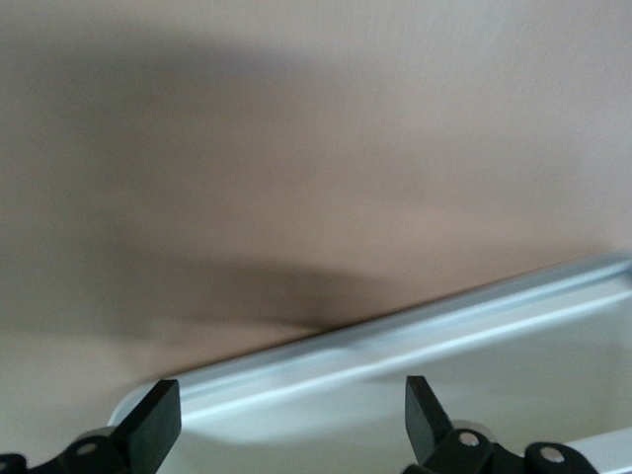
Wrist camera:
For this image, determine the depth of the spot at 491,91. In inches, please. 5.8 inches
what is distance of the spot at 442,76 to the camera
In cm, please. 14.3 centimetres
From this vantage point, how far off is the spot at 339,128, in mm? 150 millimetres
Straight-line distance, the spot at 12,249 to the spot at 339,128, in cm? 15.2 centimetres
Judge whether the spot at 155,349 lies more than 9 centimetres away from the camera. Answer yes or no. yes
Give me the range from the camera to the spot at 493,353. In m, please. 0.185 metres
